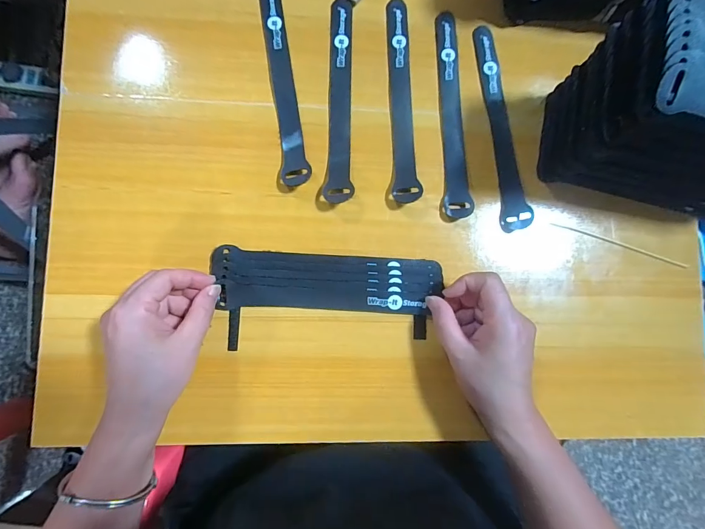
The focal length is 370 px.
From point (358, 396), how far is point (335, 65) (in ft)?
1.018

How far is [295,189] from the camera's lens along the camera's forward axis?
1.099 ft

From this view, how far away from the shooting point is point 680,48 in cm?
23.1

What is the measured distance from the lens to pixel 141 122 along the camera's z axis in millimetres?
335

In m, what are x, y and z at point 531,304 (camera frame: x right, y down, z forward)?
(0.167, 0.037, 0.343)

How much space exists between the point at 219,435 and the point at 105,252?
18.4cm

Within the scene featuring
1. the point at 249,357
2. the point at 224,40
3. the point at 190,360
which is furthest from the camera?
the point at 224,40

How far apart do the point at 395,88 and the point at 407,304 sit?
210 millimetres

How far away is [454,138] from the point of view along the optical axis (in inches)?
13.93

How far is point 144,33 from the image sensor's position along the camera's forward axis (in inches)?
13.52

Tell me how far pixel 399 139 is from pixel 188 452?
38.7 cm

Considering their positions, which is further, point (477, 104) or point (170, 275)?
point (477, 104)

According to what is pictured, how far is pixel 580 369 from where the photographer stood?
13.94 inches

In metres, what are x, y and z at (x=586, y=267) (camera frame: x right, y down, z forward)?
(0.224, 0.003, 0.351)

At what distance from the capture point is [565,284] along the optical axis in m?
0.348

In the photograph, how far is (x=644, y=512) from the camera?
93.5 cm

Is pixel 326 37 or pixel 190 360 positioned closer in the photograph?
pixel 190 360

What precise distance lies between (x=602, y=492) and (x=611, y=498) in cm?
2.7

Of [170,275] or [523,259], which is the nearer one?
[170,275]

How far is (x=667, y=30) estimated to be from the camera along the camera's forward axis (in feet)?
0.760

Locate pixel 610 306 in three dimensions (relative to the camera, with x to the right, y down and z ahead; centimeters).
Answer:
(25.0, 4.1, 35.5)

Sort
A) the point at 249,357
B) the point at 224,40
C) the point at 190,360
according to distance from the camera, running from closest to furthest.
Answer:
the point at 190,360
the point at 249,357
the point at 224,40
